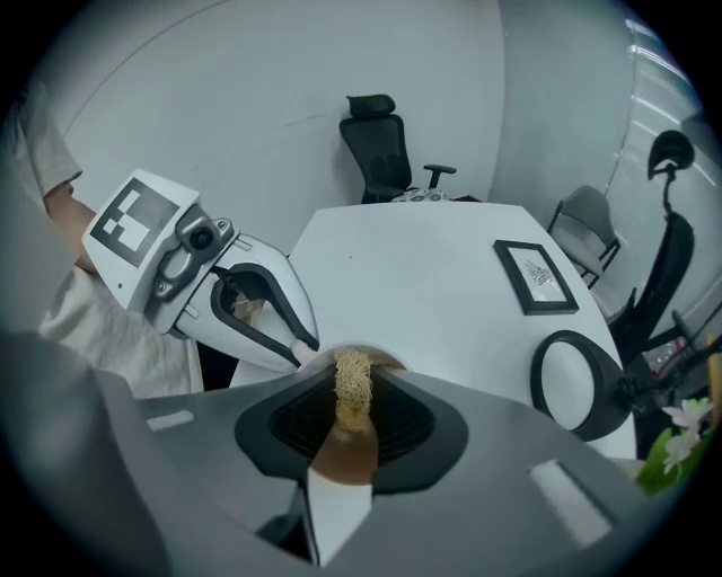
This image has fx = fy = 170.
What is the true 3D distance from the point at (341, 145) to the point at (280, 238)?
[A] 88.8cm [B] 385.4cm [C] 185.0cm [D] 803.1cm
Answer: A
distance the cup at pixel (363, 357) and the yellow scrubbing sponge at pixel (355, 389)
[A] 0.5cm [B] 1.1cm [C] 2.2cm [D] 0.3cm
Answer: C
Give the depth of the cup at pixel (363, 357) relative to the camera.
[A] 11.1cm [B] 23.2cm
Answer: A
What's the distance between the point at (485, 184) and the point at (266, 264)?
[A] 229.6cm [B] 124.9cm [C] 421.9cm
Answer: A
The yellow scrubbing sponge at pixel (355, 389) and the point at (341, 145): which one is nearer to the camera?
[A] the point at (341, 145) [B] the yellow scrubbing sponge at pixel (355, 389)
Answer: B
